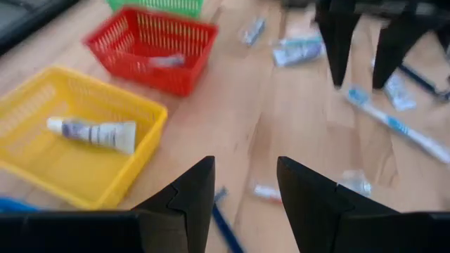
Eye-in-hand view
which way from the yellow basket @ (85, 172) are the jaws in the image, right or left?
Answer: right
To avoid the toothpaste tube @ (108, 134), does the gripper go right or left?
Answer: right
Looking at the photo, should the gripper move up or down to decrease its distance from the yellow basket @ (85, 172)?
Answer: down
Tell me whether the toothpaste tube needs to go down or up in the image to reach the yellow basket @ (85, 172).
Answer: down
